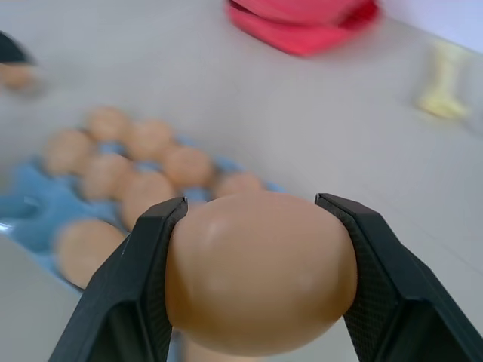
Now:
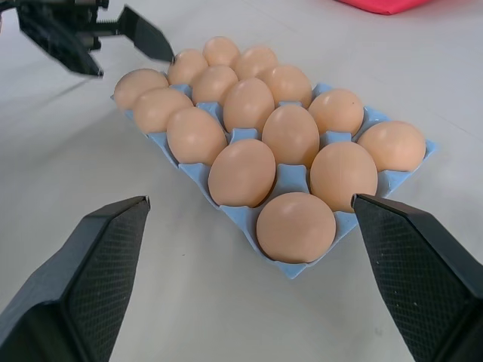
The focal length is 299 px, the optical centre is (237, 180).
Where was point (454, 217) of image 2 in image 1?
hidden
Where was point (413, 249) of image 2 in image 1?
on the gripper
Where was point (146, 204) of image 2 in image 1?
on the gripper
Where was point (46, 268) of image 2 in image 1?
on the gripper
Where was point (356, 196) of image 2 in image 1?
on the gripper
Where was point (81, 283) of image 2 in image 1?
on the gripper
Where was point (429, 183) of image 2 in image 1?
hidden
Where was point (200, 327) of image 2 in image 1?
out of view
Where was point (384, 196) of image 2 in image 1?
hidden
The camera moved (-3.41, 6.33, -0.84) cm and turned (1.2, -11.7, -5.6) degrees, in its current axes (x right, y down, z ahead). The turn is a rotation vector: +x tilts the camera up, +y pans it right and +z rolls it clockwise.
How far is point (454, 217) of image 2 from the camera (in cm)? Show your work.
In image 1: hidden, so can't triangulate
Depth ≈ 17.2 cm
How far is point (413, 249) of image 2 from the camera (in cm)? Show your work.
In image 1: it moves with the camera, so can't triangulate
Depth ≈ 6.9 cm
